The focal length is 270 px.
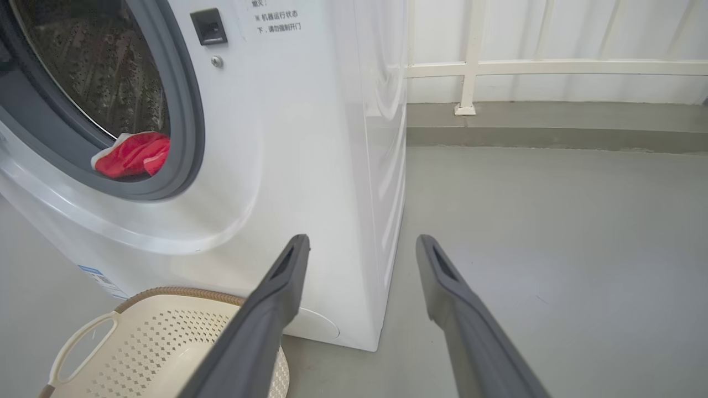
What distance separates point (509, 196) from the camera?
689mm

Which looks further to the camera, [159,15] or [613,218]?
[613,218]

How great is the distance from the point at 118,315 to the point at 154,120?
34.1cm

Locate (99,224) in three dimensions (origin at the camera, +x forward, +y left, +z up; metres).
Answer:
(0.378, 0.365, -0.039)

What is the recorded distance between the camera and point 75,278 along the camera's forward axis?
0.649 m

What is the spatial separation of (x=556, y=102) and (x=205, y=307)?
120.8cm

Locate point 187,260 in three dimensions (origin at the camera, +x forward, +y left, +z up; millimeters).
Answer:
(357, 221, -83)

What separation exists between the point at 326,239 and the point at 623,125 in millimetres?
1041

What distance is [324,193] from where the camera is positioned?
0.222 metres

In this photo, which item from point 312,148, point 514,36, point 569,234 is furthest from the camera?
point 514,36

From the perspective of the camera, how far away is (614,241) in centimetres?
54.1

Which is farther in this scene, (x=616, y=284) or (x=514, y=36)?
(x=514, y=36)

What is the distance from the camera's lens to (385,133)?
1.009ft

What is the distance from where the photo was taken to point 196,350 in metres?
0.463

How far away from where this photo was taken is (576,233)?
57.1 cm

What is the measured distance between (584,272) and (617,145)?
57.7 centimetres

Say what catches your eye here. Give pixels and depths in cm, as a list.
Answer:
- white railing (470, 67): 84.4 cm

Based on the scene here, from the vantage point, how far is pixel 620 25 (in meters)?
0.739
